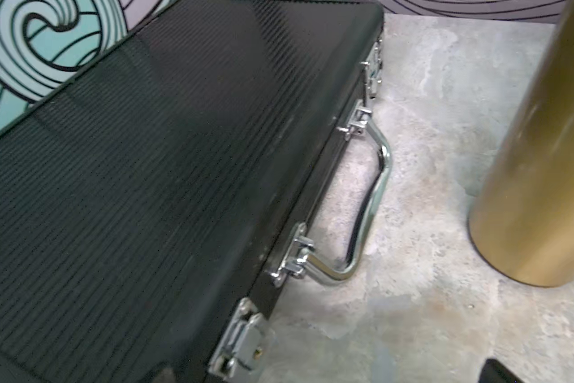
The gripper must shift which way to line up with the black case located at x=88, y=246, left or right?
left
how far ahead of the gripper tips is the black case located at x=88, y=246 along its axis
Roughly is fine.
49 millimetres
